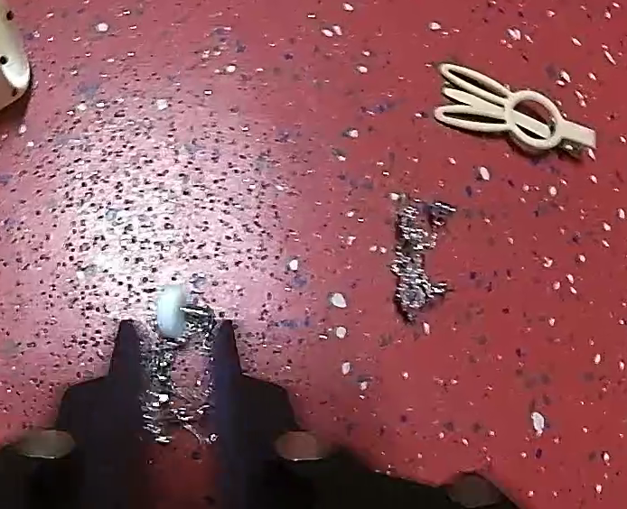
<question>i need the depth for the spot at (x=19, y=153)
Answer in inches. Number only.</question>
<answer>5</answer>
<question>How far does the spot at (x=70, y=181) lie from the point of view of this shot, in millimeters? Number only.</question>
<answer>130</answer>
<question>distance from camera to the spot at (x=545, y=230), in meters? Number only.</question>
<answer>0.16</answer>
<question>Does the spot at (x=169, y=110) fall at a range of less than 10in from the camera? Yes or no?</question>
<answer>Yes.</answer>
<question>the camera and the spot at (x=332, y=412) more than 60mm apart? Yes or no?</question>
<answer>Yes.</answer>
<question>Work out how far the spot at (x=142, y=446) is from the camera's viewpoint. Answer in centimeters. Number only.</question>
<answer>12</answer>
